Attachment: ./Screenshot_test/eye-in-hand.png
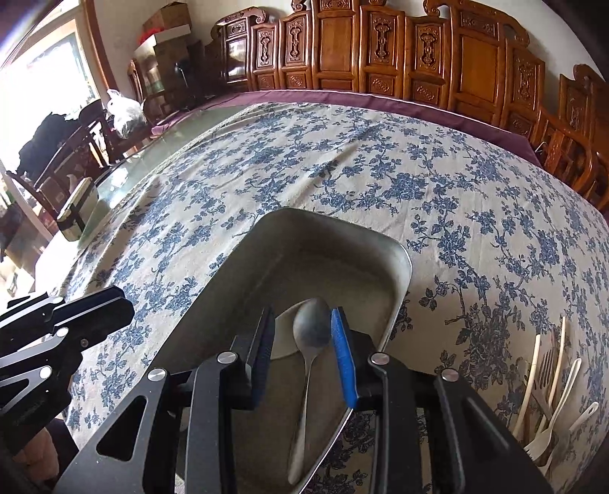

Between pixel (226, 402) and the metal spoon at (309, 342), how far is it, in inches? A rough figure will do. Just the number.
4
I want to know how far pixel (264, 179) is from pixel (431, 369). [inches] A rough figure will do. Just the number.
12
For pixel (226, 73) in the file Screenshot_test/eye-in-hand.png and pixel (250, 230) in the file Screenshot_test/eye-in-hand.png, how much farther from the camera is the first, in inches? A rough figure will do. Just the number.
40
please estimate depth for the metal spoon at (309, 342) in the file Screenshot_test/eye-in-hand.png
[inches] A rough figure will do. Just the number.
6
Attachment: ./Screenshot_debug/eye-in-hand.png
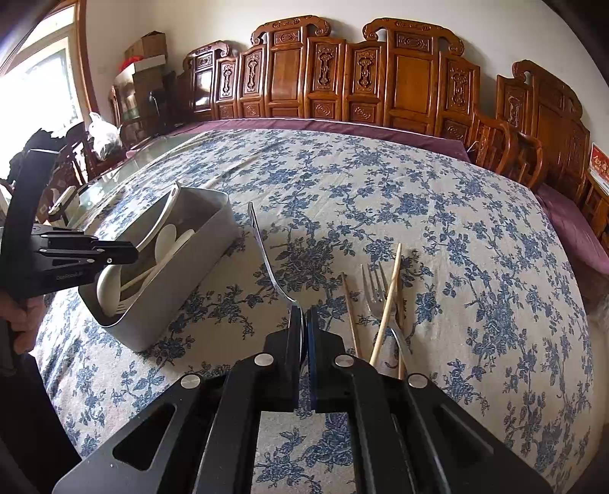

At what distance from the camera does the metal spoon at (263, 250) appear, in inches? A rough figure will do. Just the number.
11
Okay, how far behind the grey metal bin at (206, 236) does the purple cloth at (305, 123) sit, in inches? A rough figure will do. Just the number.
31
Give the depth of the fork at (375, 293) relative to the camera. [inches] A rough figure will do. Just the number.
9
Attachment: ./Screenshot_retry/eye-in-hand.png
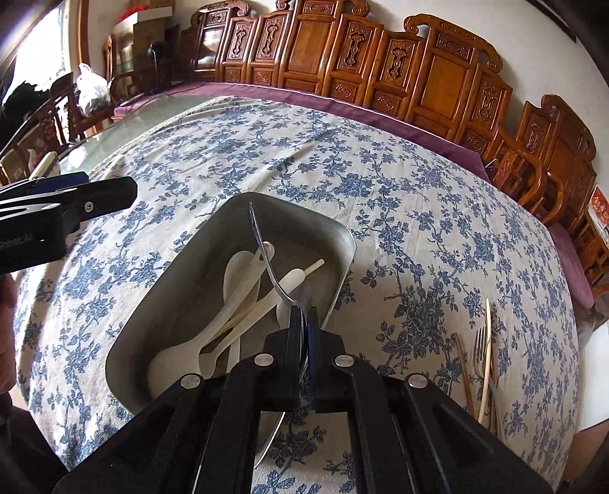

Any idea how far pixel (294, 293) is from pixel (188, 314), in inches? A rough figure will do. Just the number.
4
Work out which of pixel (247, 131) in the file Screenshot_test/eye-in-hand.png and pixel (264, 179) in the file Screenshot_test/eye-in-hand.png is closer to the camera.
pixel (264, 179) in the file Screenshot_test/eye-in-hand.png
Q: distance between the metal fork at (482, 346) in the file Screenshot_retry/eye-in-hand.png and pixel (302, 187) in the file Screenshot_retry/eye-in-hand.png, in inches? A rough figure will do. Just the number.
12
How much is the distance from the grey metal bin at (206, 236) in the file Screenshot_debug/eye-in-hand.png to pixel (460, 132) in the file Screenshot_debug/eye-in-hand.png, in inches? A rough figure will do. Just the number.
47
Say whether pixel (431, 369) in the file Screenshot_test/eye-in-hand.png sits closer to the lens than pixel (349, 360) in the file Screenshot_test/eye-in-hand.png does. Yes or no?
No
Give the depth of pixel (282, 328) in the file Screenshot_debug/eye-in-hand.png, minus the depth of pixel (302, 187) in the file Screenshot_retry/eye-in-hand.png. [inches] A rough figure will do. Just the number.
-4
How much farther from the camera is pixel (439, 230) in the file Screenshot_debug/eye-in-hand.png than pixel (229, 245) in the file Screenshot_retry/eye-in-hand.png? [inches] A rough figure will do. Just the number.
2
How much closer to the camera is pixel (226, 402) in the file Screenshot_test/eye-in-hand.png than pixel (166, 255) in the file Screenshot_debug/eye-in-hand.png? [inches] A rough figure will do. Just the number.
8
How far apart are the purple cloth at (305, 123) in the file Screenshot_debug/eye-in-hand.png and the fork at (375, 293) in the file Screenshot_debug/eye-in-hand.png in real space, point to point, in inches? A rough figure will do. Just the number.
42
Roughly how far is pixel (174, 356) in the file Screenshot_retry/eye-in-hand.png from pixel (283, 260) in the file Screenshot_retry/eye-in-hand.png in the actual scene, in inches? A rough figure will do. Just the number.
5
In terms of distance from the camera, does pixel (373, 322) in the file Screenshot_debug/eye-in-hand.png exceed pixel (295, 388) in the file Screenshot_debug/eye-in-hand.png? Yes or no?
Yes
